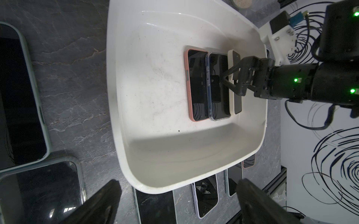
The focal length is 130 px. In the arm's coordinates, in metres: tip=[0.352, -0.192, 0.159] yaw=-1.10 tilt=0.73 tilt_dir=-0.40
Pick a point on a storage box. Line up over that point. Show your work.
Storage box: at (154, 96)
Going straight down, the gripper lands at: (131, 142)
Gap right in the picture ~ 0.045 m
Gap up in the picture ~ 0.077 m
Picture right, in the arm's axes = (cos(yaw), sin(yaw)) = (cos(-1.10), sin(-1.10)) = (0.454, -0.891)
Picture up, in the arm's axes = (-sin(yaw), cos(yaw)) = (0.891, 0.454)
Move = gap right * picture right + gap up * picture up = 0.045 * (0.454, -0.891) + 0.077 * (0.891, 0.454) = (0.089, -0.005) m
Goal = tip + move = (0.352, -0.192) + (0.089, -0.005) = (0.441, -0.197) m
Distance to move = sqrt(0.089**2 + (-0.005)**2) = 0.089 m
Lined up already (within 0.02 m)? 0.089 >= 0.02, so no
